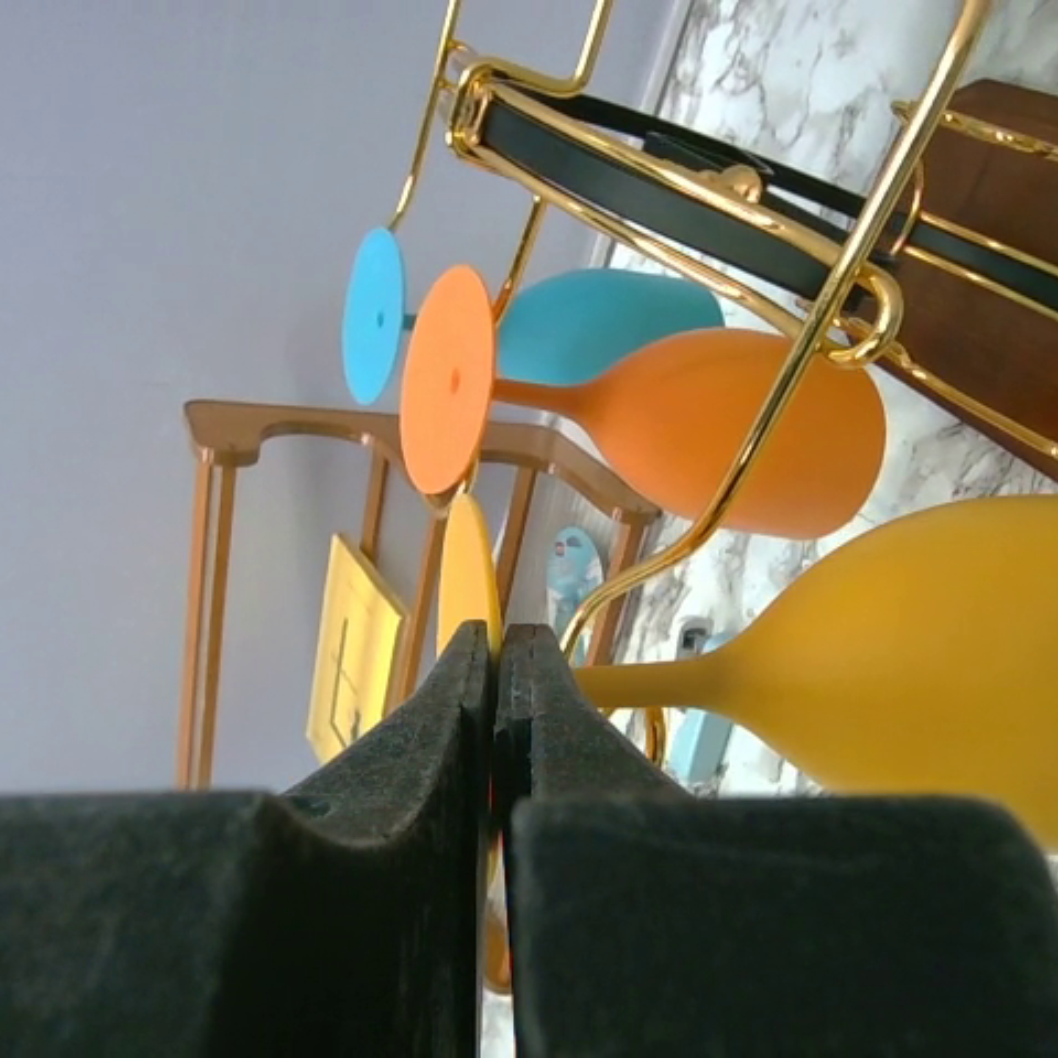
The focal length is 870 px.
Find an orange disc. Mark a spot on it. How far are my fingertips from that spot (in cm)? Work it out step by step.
Where the fingertips would meet: pixel (504, 639), depth ~ 14.9 cm
Orange disc: pixel (448, 373), depth ~ 29.0 cm
Ahead = object depth - fingertip depth = 29.0 - 14.9 = 14.1 cm
Right of the fingertips ~ -2.5 cm
Down from the fingertips ~ -7.2 cm
Total distance = sqrt(ahead**2 + right**2 + down**2) = sqrt(14.1**2 + (-2.5)**2 + (-7.2)**2) = 16.0 cm
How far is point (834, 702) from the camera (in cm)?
16.6
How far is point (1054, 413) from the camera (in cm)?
36.6
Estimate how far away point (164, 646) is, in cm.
78.1
